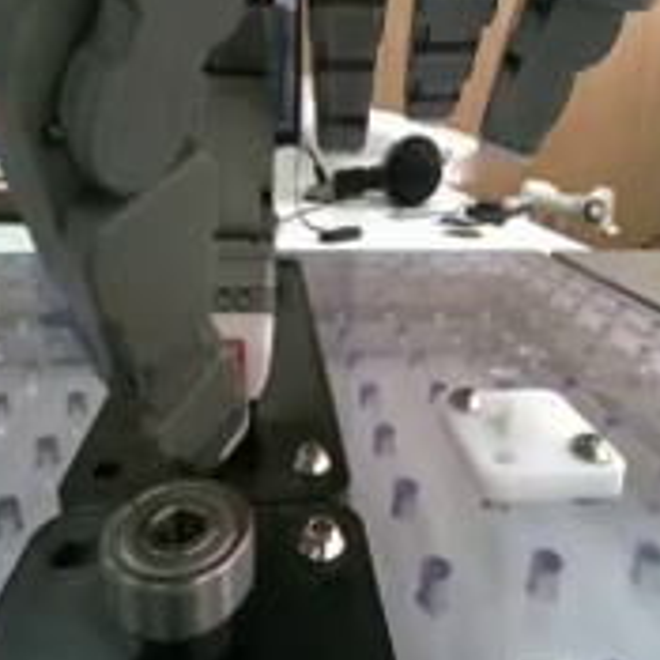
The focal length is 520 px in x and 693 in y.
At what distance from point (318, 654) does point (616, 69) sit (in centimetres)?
309.8

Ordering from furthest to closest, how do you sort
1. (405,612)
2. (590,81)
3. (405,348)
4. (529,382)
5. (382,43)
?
(590,81), (382,43), (405,348), (529,382), (405,612)

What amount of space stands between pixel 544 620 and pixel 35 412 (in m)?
0.153

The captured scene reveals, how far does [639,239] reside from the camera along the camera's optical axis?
287.9cm

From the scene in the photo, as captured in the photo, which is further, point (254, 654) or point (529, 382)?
point (529, 382)

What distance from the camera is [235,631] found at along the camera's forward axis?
89mm

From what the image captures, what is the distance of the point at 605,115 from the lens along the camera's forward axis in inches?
104.79

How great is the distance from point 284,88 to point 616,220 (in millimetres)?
2506

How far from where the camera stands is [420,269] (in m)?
0.330

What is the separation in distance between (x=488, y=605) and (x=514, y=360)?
117 mm

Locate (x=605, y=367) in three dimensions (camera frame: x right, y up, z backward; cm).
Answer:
(11.0, -1.1, -20.9)

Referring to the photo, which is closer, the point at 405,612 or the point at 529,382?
the point at 405,612

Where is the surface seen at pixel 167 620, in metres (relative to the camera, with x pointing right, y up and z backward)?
(-0.023, -0.032, -0.074)

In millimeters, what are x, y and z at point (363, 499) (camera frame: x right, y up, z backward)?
(9, -33, -135)

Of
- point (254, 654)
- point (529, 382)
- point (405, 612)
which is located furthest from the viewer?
point (529, 382)

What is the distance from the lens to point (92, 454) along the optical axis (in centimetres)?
13.2

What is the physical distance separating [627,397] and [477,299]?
0.330 ft

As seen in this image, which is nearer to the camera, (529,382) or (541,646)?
(541,646)

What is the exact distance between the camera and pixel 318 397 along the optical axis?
160mm

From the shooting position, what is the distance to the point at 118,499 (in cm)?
11.8

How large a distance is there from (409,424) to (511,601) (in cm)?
6.2

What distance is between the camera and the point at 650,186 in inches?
110.80

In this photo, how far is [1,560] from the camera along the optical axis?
0.113 m
